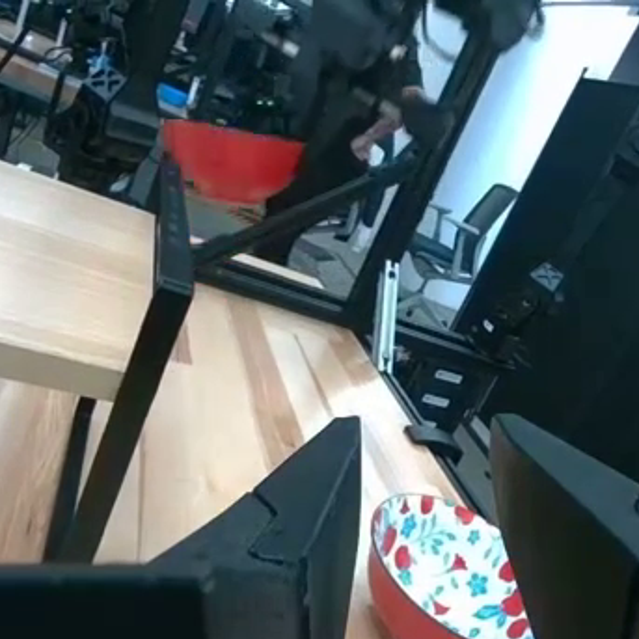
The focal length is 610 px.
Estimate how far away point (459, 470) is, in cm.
57.6
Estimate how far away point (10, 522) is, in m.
0.297
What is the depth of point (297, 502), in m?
0.071
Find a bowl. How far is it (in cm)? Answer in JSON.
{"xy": [237, 164], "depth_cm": 46.9}
